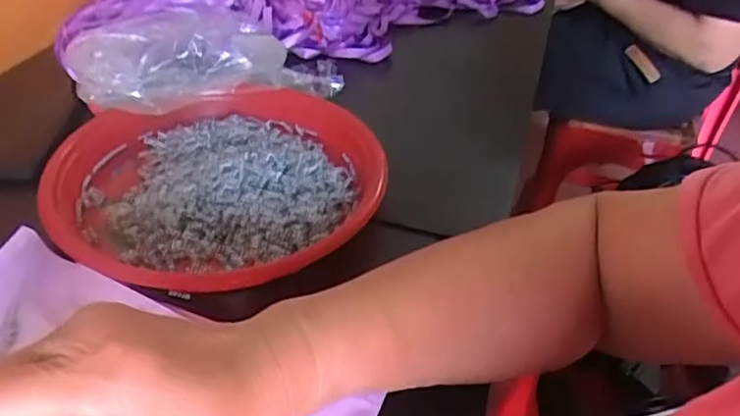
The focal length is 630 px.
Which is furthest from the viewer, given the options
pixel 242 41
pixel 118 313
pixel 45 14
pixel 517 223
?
pixel 45 14

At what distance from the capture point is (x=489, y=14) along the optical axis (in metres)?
0.799

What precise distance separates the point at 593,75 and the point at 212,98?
0.783 m

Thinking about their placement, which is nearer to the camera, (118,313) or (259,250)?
(118,313)

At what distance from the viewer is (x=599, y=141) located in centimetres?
119.7

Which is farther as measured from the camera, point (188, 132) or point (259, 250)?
point (188, 132)

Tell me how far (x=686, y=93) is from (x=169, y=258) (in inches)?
40.14

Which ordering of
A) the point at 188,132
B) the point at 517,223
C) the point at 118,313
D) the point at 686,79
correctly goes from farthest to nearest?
1. the point at 686,79
2. the point at 188,132
3. the point at 517,223
4. the point at 118,313

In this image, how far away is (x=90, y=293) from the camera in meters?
0.380

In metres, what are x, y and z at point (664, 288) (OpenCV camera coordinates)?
(0.155, 0.042, 0.332)

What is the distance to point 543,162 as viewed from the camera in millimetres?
1196

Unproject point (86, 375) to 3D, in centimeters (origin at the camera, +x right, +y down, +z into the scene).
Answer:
(-8.9, 5.3, 19.9)

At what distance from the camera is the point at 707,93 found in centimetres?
115.1

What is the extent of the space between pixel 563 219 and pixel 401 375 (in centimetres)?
14.2

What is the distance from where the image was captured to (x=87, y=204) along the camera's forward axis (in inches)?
17.91

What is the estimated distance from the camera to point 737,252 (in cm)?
27.2

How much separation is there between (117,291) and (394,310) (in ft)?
0.611

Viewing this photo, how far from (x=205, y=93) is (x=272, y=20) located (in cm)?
14.8

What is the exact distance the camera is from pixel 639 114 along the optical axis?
1149 millimetres

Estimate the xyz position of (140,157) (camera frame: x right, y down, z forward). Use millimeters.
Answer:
(-183, -40, 505)

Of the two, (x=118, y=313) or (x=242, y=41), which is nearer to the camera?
(x=118, y=313)

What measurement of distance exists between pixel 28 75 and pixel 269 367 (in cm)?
49.5

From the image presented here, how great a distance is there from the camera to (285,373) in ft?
0.822
